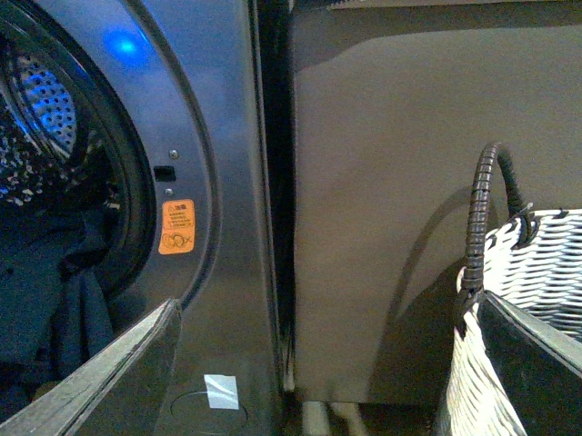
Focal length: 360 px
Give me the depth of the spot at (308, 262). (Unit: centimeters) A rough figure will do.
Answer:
Relative to the camera, the spot at (308, 262) sits at a depth of 39 centimeters.
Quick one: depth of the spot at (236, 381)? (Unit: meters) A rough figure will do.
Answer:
From where the picture was taken, the spot at (236, 381) is about 0.46 meters away.
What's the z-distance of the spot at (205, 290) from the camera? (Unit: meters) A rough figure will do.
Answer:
The depth of the spot at (205, 290) is 0.39 meters.
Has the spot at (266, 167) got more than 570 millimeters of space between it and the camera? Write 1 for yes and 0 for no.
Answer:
0
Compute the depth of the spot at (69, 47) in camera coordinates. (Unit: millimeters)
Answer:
The camera sees the spot at (69, 47) at a depth of 273 millimeters.
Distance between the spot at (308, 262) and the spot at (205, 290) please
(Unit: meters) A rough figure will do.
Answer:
The spot at (205, 290) lies at a distance from the spot at (308, 262) of about 0.11 meters.
